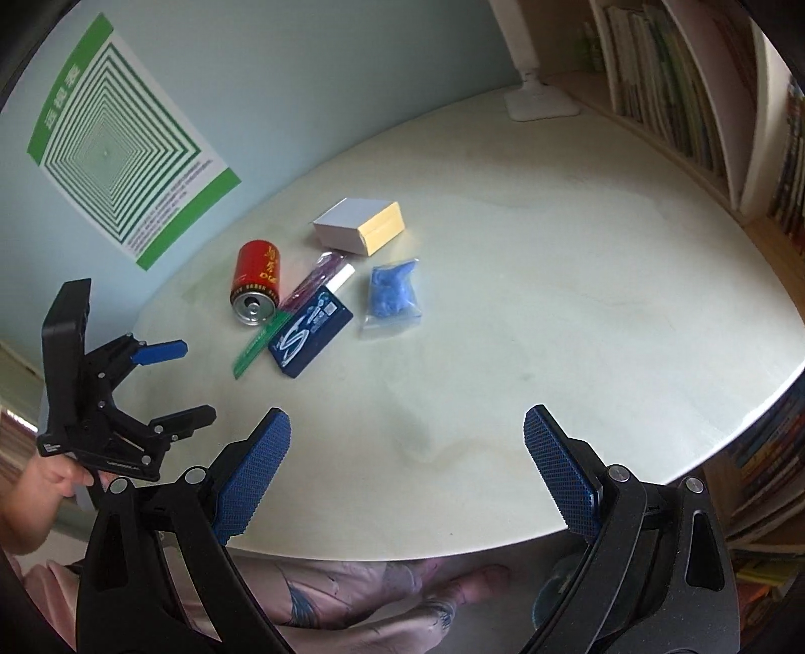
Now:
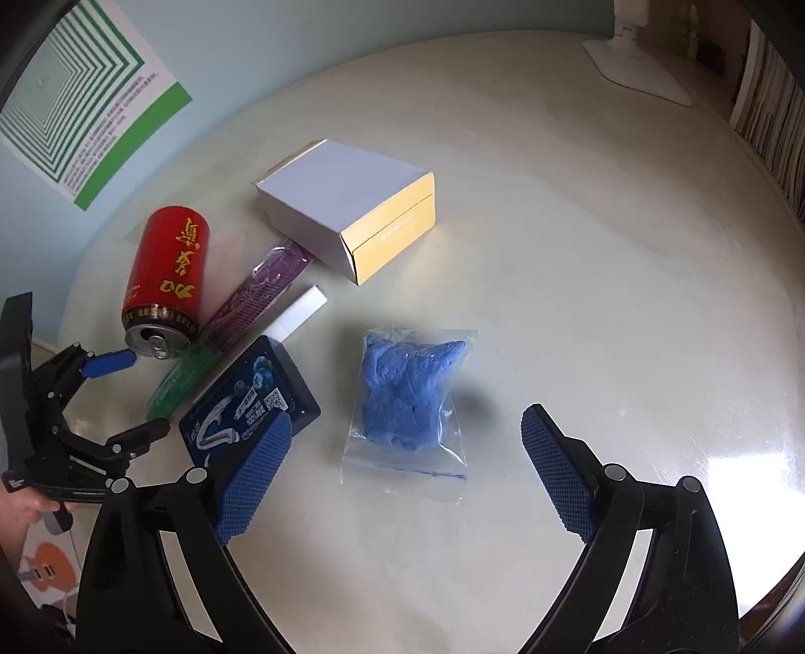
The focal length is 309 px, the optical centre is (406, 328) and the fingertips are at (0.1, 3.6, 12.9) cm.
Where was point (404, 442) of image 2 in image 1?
[390, 305]
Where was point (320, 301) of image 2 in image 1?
[351, 271]
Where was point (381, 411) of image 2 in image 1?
[379, 293]
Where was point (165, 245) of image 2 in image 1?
[258, 257]
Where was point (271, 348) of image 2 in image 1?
[327, 288]
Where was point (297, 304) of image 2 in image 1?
[340, 272]
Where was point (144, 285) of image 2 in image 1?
[249, 274]
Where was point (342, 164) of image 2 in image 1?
[356, 206]
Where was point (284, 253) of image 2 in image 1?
[331, 256]
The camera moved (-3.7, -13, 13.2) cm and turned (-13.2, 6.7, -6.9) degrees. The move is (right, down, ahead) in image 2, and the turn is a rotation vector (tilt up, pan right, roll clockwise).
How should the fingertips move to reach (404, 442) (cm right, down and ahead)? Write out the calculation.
Same point in image 1: (390, 305)
Lens distortion: small
With the camera's turn undone = (390, 305) rotated by (13.2, -6.7, 6.9) degrees = (359, 226)
Shift in y = 226 − 442 = -216 px
Pixels from centre = 226 − 328 = -102 px
Depth = (focal length × move down − pixels from centre × move ahead) / shift = (309 × (-13) − (-102) × 13.2) / (-216) = (-4017 − (-1346.4)) / (-216) = -2670.6 / (-216) = 12.4 cm
Right of the camera ≈ -0.1 cm
Down from the camera ≈ 4.8 cm
Offset = (right, down, depth) − fingertips = (-0.1, 4.8, 12.4) − (0.1, 3.6, 12.9) = (-0.2, 1.2, -0.5) cm
Between the fingers? maybe
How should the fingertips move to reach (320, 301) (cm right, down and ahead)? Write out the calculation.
Same point in image 1: (351, 271)
Lens distortion: small
With the camera's turn undone = (351, 271) rotated by (13.2, -6.7, 6.9) degrees = (320, 180)
Shift in y = 180 − 301 = -121 px
Pixels from centre = 180 − 328 = -148 px
Depth = (focal length × move down − pixels from centre × move ahead) / shift = (309 × (-13) − (-148) × 13.2) / (-121) = (-4017 − (-1953.6)) / (-121) = -2063.4 / (-121) = 17.1 cm
Right of the camera = (x − centre x) × depth / focal length = (320 − 406) × 17.1 / 309 = -4.8 cm
Down from the camera = (y − centre y) × depth / focal length = (301 − 328) × 17.1 / 309 = -1.5 cm
Offset = (right, down, depth) − fingertips = (-4.8, -1.5, 17.1) − (0.1, 3.6, 12.9) = (-4.9, -5.1, 4.2) cm
Between the fingers? no
